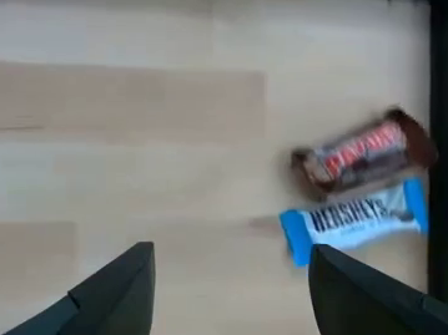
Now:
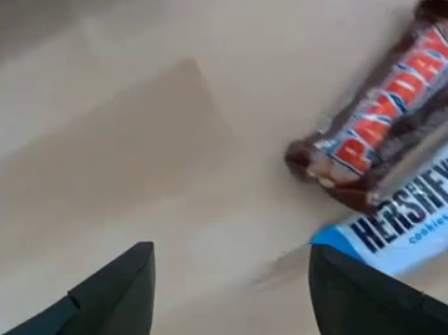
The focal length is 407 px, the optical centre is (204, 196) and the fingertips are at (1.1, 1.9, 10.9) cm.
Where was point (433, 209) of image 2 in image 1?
[358, 220]
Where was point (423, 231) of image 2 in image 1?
[349, 230]
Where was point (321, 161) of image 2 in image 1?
[313, 162]
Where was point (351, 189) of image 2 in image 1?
[320, 188]
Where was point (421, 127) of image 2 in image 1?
[368, 172]
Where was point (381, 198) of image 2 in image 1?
[332, 203]
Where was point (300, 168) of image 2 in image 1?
[296, 162]
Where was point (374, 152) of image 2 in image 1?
[343, 171]
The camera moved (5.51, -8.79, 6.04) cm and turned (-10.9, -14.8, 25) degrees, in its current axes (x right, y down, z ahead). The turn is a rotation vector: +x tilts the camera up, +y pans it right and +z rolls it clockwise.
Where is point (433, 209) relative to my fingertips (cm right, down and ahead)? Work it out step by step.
Same point in image 1: (358, 220)
Lens distortion: small
With the camera's turn undone = (358, 220) rotated by (10.9, 14.8, -25) degrees = (474, 37)
Parallax in y = 37 - 209 = -172 px
Pixels from centre = 37 - 196 = -159 px
Depth = (focal length × move down - pixels from centre × move ahead) / parallax = (407 × (-8.79) - (-159) × 6.04) / (-172) = (-3577.53 - (-960.36)) / (-172) = -2617.17 / (-172) = 15.2 cm
Right of the camera = (x - centre x) × depth / focal length = (433 - 204) × 15.2 / 407 = 8.6 cm
Down from the camera = (y - centre y) × depth / focal length = (209 - 196) × 15.2 / 407 = 0.5 cm
Offset = (right, down, depth) - fingertips = (8.6, 0.5, 15.2) - (1.1, 1.9, 10.9) = (7.5, -1.4, 4.3) cm
Would closing now pinch that exact spot? no
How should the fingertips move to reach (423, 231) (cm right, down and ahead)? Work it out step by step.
Same point in image 1: (349, 230)
Lens distortion: small
With the camera's turn undone = (349, 230) rotated by (10.9, 14.8, -25) degrees = (467, 53)
Parallax in y = 53 - 231 = -178 px
Pixels from centre = 53 - 196 = -143 px
Depth = (focal length × move down - pixels from centre × move ahead) / parallax = (407 × (-8.79) - (-143) × 6.04) / (-178) = (-3577.53 - (-863.72)) / (-178) = -2713.81 / (-178) = 15.2 cm
Right of the camera = (x - centre x) × depth / focal length = (423 - 204) × 15.2 / 407 = 8.2 cm
Down from the camera = (y - centre y) × depth / focal length = (231 - 196) × 15.2 / 407 = 1.3 cm
Offset = (right, down, depth) - fingertips = (8.2, 1.3, 15.2) - (1.1, 1.9, 10.9) = (7.1, -0.6, 4.3) cm
Would closing now pinch that exact spot? no
